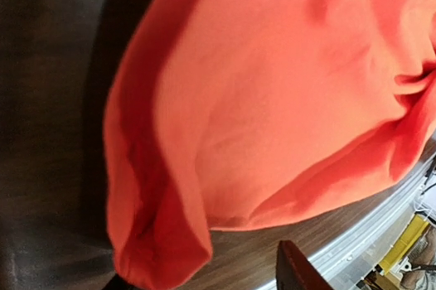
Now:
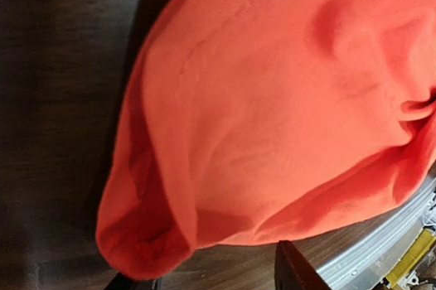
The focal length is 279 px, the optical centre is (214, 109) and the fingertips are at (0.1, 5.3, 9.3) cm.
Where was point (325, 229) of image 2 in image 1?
[321, 211]
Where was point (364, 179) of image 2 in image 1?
[359, 156]
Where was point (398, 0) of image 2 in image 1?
out of view
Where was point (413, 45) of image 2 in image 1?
[404, 9]
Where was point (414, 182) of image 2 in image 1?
[411, 159]
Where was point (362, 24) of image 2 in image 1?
out of view
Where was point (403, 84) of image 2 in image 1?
[395, 53]
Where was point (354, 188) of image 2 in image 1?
[350, 166]
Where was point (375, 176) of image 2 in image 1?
[371, 153]
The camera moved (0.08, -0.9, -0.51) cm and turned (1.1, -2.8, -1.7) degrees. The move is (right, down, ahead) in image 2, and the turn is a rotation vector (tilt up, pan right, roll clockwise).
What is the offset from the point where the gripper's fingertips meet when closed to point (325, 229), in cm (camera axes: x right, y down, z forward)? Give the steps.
In image 1: (321, 211)
Lens distortion: too large to triangulate
Depth by eye ≈ 13.2 cm
Right of the camera ≈ 5.9 cm
Down from the camera ≈ 6.4 cm
From the fingertips = (right, down, depth) - fingertips = (5.9, 6.4, 13.2) - (0.1, 5.3, 9.3) = (5.8, 1.1, 3.9) cm
Is that point where the fingertips would close? no
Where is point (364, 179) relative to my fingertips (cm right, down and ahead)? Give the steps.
In image 1: (359, 156)
Lens distortion: too large to triangulate
Depth by eye ≈ 14.0 cm
Right of the camera ≈ 8.5 cm
Down from the camera ≈ 4.0 cm
From the fingertips = (right, down, depth) - fingertips = (8.5, 4.0, 14.0) - (0.1, 5.3, 9.3) = (8.4, -1.3, 4.7) cm
Is that point where the fingertips would close? no
